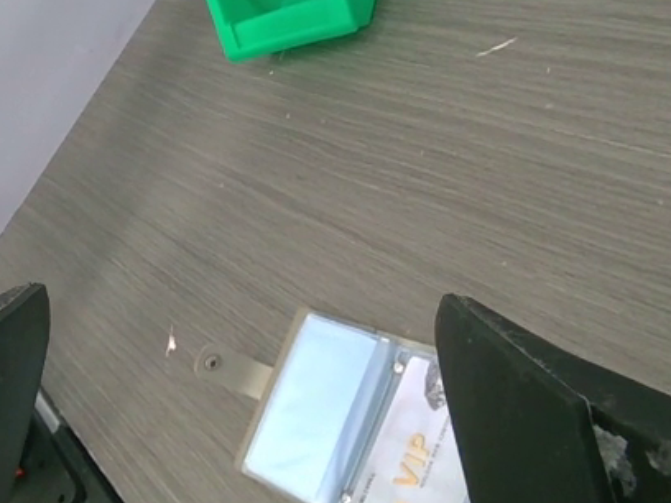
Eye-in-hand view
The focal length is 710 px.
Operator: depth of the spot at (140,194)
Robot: 23.4 in, roughly.
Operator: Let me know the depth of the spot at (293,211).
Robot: The depth is 19.2 in.
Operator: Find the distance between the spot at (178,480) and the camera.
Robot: Depth: 17.5 in.
